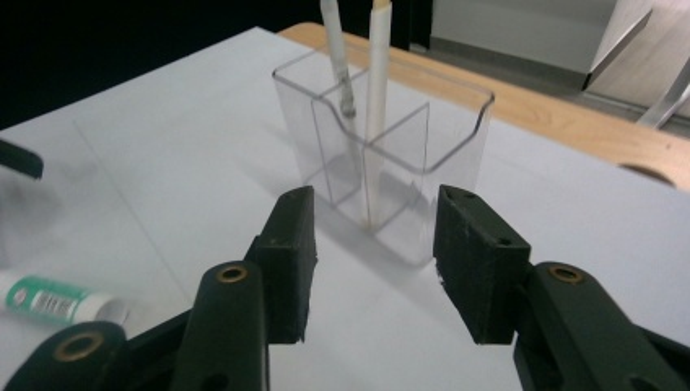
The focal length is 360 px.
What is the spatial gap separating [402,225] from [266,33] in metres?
0.456

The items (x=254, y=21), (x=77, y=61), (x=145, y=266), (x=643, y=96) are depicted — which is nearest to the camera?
(x=145, y=266)

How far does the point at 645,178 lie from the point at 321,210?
0.246 m

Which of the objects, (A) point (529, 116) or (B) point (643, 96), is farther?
(B) point (643, 96)

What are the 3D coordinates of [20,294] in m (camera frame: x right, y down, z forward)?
(-0.205, 0.063, 0.223)

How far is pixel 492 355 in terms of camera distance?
7.46 inches

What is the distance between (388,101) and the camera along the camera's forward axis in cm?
24.3

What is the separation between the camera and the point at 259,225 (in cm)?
27.4

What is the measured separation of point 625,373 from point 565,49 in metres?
1.712

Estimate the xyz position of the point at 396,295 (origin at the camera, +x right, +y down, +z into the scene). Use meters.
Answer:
(0.032, 0.063, 0.220)

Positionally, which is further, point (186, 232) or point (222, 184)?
point (222, 184)

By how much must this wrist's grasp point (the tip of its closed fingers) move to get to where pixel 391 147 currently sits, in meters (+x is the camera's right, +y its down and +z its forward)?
(0.020, -0.035, 0.102)

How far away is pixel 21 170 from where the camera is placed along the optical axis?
0.295 meters

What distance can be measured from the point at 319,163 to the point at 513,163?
0.161m

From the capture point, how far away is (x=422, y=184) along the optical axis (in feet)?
0.569

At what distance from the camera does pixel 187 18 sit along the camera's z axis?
3.029 feet

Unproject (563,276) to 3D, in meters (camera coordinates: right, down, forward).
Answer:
(0.042, 0.016, 0.068)

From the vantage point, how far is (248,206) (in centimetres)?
29.0

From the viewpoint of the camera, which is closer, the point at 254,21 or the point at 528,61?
the point at 254,21

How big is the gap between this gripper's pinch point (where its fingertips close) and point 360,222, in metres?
0.144

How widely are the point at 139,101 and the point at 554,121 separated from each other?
476 millimetres

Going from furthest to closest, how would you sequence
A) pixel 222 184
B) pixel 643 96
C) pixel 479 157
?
1. pixel 643 96
2. pixel 222 184
3. pixel 479 157

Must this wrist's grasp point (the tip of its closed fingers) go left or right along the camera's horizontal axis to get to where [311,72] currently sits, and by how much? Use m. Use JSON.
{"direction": "left", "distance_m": 0.032}

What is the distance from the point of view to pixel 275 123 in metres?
0.373

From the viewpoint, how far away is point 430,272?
228 millimetres

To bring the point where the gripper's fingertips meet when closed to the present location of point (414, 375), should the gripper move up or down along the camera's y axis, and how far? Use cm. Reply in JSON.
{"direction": "down", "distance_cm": 8.9}

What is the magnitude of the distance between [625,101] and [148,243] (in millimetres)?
1694
